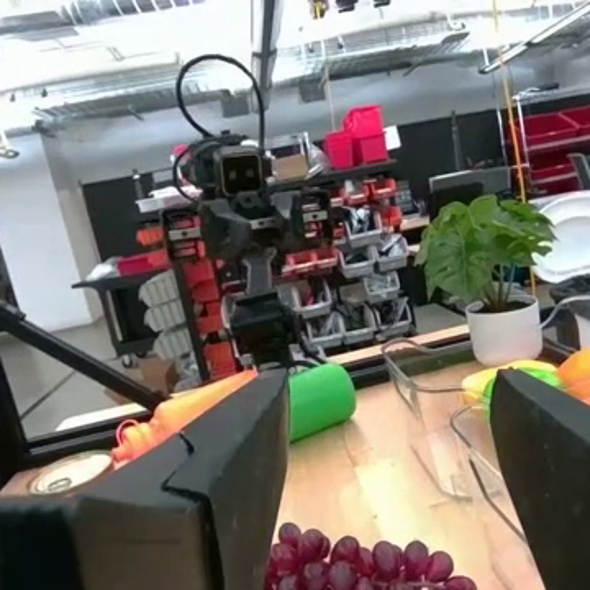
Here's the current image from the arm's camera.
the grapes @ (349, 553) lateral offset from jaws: Left: 0.003 m.
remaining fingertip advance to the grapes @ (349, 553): 0.172 m.
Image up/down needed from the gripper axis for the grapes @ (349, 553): Down.
